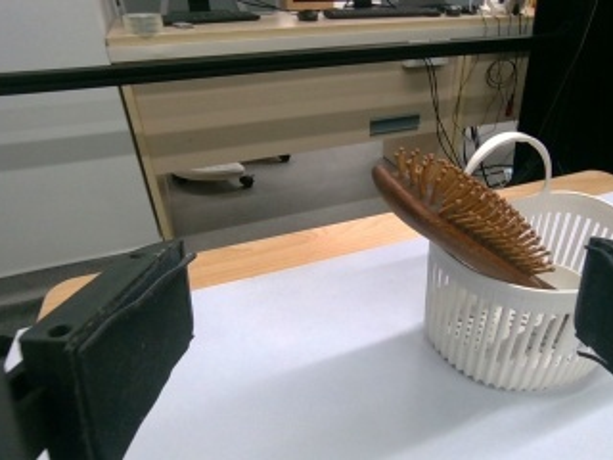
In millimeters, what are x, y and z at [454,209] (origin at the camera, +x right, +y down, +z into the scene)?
(81, -11, 221)

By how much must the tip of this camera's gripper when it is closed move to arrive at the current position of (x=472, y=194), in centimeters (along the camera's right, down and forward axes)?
(7.4, -2.7, 11.4)

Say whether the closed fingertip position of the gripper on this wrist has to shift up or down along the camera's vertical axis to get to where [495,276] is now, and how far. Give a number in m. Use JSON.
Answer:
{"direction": "down", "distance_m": 0.021}

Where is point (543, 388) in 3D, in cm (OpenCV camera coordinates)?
(17.0, 11.4, 28.6)

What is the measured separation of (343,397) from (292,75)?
1240 millimetres

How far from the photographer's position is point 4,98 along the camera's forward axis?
1.151 metres

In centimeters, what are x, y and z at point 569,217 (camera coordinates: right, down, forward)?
(22.4, -1.1, 33.6)

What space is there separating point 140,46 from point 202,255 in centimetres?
90.6

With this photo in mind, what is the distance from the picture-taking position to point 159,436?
0.283 m

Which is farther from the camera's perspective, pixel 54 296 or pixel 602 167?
pixel 602 167

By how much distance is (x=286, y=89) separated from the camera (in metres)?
1.388

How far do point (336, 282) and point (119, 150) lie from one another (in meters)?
1.106

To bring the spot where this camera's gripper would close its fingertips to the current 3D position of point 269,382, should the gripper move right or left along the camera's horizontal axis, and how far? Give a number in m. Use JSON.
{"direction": "left", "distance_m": 0.046}

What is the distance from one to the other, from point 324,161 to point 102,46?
4.088 ft

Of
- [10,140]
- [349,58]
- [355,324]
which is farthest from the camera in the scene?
[10,140]

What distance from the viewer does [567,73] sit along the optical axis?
1.238m

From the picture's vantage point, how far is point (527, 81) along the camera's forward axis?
134.8cm

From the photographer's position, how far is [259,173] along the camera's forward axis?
2.125 metres

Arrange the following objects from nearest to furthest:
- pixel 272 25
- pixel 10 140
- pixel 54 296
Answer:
pixel 54 296
pixel 10 140
pixel 272 25

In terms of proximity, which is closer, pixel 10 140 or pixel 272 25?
pixel 10 140

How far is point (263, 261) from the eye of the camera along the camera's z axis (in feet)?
1.562

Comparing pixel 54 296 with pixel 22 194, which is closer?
pixel 54 296

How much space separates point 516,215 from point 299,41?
1184 mm

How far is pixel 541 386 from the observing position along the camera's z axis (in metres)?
0.285

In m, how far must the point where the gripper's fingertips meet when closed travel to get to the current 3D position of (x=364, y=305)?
0.276

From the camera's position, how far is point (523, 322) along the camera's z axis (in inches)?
9.85

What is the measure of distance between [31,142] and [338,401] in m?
1.270
